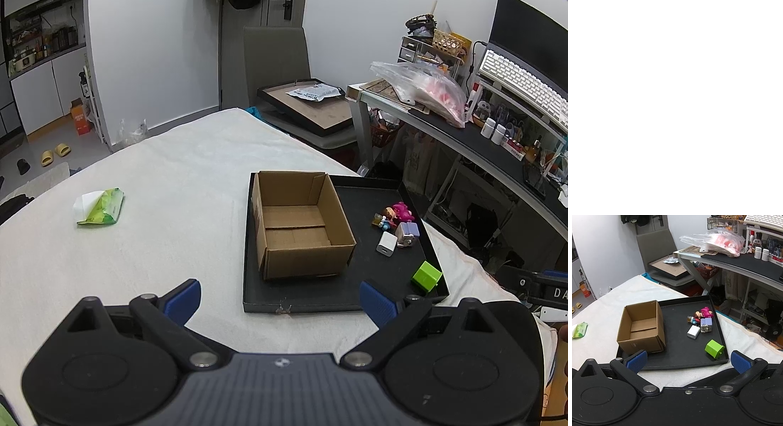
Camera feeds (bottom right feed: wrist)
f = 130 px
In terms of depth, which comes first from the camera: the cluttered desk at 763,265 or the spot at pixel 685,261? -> The cluttered desk at 763,265 sits closer.
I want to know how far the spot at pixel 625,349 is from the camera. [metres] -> I'd say 0.439 m.
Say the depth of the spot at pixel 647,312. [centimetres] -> Its depth is about 57.9 cm.
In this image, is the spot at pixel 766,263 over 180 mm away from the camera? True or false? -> True
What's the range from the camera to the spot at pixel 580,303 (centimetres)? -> Approximately 189.6 cm.
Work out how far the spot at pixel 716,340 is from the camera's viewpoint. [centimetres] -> That's 47.6 cm.
